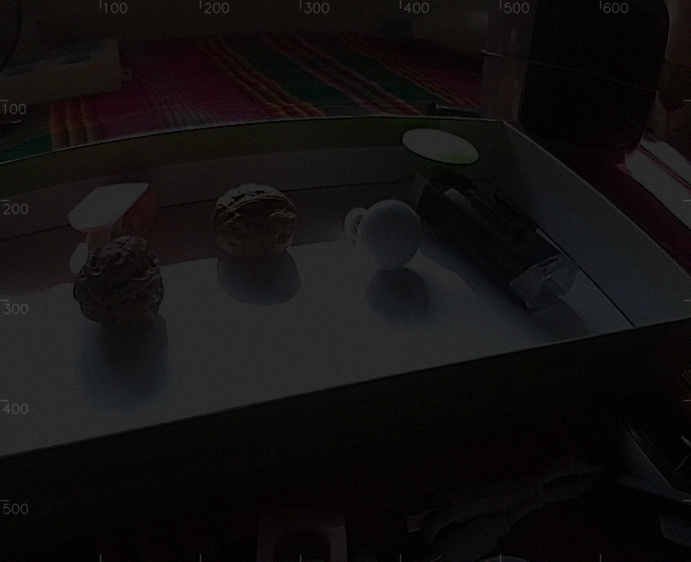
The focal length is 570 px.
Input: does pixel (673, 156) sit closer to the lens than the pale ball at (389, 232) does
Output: nope
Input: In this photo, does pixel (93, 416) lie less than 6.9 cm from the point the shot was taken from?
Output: nope
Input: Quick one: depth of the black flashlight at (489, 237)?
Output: 21.1 cm
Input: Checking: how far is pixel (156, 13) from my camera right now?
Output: 47.1 cm
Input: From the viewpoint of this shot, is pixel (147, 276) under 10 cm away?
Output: nope
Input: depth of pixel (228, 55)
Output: 45.3 cm
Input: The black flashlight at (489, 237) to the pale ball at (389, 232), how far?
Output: 3.9 cm
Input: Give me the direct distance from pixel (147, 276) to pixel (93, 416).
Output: 4.4 cm
